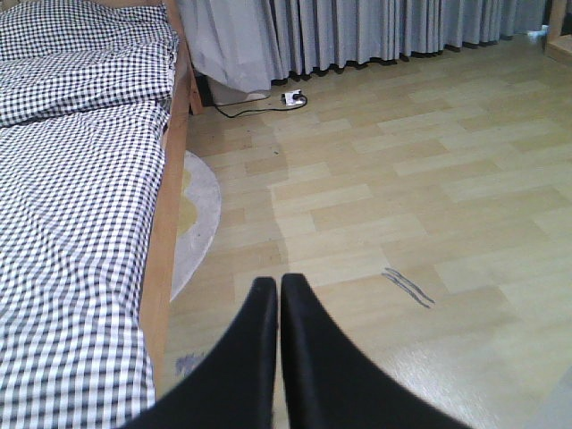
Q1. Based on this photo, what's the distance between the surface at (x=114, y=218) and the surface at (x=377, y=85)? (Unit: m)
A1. 1.94 meters

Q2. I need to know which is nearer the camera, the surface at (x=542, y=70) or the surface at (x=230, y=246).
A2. the surface at (x=230, y=246)

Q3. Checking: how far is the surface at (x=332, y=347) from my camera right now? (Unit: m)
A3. 0.08 meters

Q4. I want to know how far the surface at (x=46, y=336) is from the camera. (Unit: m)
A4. 0.68 meters

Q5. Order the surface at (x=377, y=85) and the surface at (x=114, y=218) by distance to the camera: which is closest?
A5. the surface at (x=114, y=218)

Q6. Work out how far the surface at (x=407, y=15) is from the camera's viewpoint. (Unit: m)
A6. 2.57 meters

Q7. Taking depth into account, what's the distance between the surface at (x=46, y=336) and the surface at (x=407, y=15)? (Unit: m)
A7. 2.52 meters

